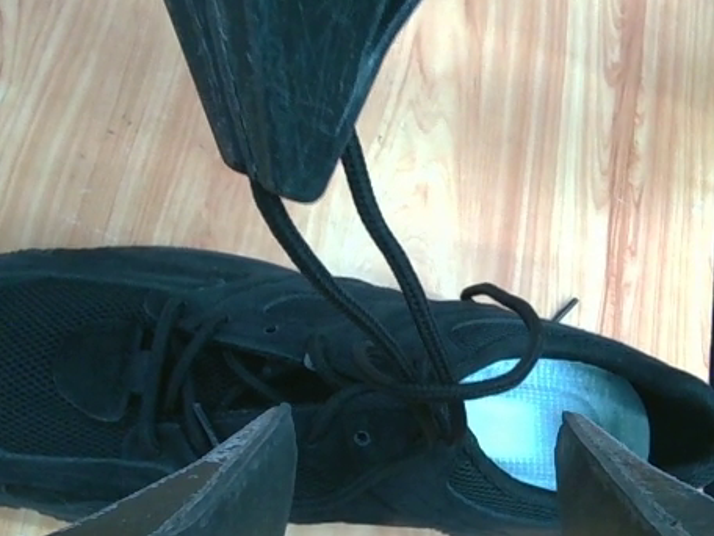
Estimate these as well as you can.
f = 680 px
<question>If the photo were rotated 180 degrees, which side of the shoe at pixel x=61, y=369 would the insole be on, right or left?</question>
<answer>left</answer>
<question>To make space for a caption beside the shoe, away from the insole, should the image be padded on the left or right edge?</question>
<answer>left</answer>
